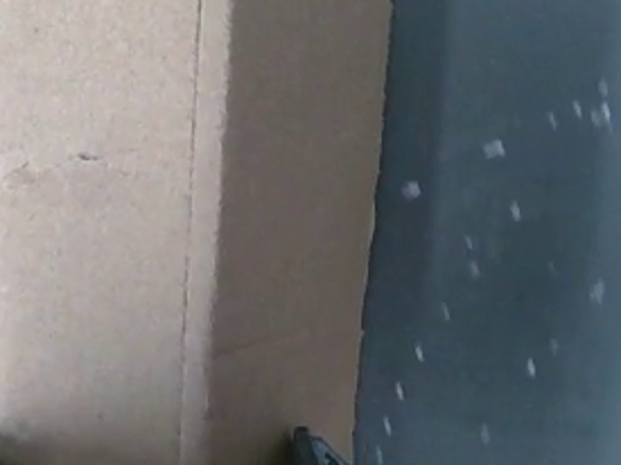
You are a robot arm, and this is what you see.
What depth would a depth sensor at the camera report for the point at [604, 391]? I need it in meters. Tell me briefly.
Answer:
The depth is 0.15 m.
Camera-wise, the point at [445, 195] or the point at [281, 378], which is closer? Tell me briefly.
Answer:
Looks like the point at [281, 378].
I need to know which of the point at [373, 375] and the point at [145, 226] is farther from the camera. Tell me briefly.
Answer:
the point at [373, 375]
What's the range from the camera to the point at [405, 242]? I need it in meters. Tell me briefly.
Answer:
0.17 m.
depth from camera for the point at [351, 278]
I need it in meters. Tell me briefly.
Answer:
Roughly 0.16 m from the viewpoint.
